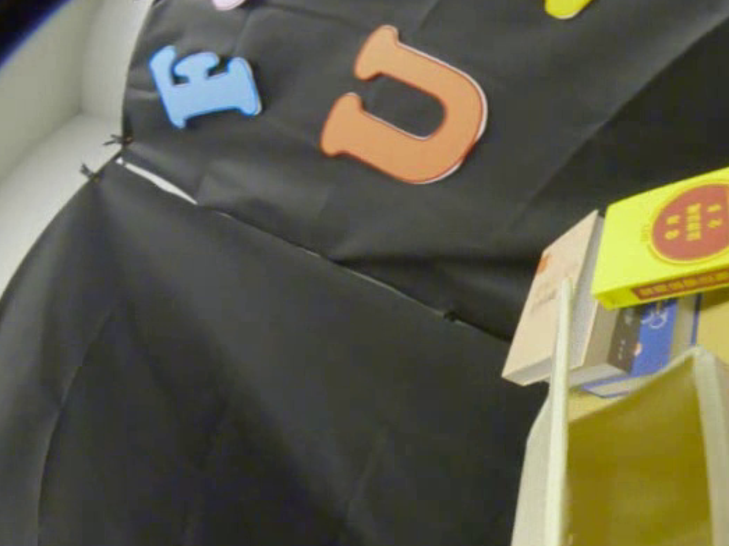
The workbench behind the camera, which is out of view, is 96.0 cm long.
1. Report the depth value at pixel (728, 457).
about 5.4 inches
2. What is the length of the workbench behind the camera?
96.0 cm
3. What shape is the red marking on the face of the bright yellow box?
Circle
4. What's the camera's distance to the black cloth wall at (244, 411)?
about 36.6 inches
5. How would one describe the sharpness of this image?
The image is somewhat soft and lacks fine detail.
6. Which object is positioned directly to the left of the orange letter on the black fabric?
A light blue letter is to the left of the orange letter.
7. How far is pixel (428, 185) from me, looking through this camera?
about 34.1 inches
